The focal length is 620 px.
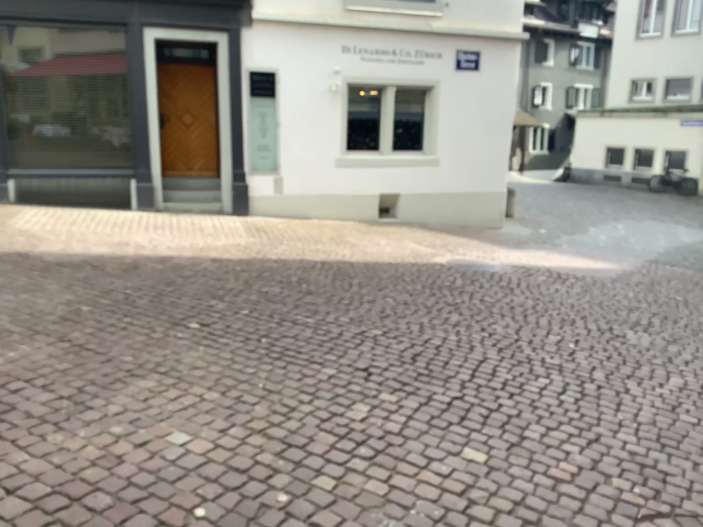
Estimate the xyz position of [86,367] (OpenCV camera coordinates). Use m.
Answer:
(-1.47, 0.57, 3.42)

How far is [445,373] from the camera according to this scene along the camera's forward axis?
3979mm

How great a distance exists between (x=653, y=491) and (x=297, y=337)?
238cm

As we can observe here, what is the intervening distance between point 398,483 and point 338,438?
0.42m

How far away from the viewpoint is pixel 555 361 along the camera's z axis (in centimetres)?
448

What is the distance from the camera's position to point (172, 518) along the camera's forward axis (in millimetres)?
2168

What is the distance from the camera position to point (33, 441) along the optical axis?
254 centimetres

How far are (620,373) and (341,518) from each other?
2.82 m

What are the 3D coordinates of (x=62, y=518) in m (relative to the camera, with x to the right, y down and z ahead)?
(-0.98, 0.86, 2.09)

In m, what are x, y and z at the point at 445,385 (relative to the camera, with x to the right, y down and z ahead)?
(0.57, 0.74, 3.77)

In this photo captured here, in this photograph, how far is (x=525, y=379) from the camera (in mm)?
4048

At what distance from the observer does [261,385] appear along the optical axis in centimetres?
343

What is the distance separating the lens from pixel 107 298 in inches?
193

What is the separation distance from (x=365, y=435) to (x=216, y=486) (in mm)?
822

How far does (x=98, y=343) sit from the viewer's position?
3.84m

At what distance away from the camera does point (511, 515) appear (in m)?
2.46

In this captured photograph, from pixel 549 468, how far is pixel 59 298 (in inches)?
149

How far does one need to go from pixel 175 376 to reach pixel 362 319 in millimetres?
1870
